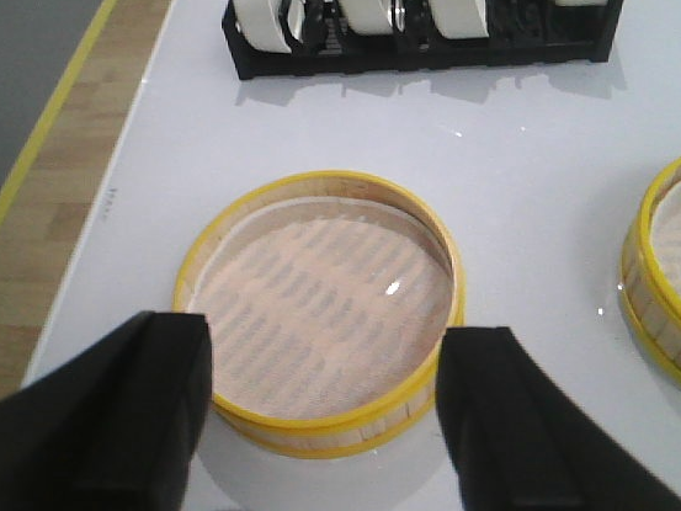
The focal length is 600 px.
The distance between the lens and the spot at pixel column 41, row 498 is three inches.
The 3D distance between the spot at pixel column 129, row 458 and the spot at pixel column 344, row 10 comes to twenty-four inches.
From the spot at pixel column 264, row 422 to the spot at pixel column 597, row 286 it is eleven inches.
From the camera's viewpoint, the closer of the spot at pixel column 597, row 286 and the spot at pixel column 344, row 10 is the spot at pixel column 597, row 286.
